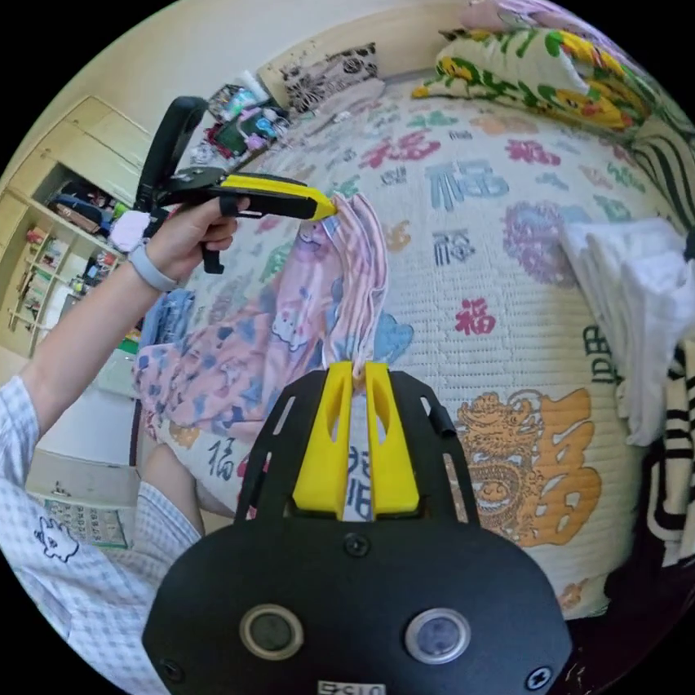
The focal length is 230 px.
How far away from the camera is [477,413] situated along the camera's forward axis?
0.770 ft

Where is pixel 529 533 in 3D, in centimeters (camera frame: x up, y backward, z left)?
(-20.7, -15.0, -20.6)

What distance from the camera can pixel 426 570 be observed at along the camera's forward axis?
3.3cm

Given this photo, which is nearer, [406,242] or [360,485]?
[360,485]

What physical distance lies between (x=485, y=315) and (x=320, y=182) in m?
0.656

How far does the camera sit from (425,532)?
0.042m

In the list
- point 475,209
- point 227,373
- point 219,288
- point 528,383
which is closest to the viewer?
point 528,383

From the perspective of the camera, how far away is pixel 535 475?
17.5 cm

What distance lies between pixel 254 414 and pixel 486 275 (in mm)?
455

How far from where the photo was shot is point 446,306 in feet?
0.983

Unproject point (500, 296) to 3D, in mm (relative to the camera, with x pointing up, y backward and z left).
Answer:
(74, -267, -206)

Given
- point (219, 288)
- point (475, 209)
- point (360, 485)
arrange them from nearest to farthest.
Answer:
1. point (360, 485)
2. point (475, 209)
3. point (219, 288)

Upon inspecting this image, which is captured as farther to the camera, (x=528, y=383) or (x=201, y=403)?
(x=201, y=403)

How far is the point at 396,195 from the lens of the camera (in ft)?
1.411

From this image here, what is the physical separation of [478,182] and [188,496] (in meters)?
1.082

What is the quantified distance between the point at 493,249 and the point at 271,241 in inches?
22.43

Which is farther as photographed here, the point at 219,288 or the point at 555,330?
the point at 219,288

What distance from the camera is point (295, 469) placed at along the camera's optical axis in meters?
0.065

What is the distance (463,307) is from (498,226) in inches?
6.67

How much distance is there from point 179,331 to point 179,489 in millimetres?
548

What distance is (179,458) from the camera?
542mm

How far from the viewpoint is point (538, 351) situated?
0.221 metres

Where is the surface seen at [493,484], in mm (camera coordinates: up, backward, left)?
(-153, -197, -166)
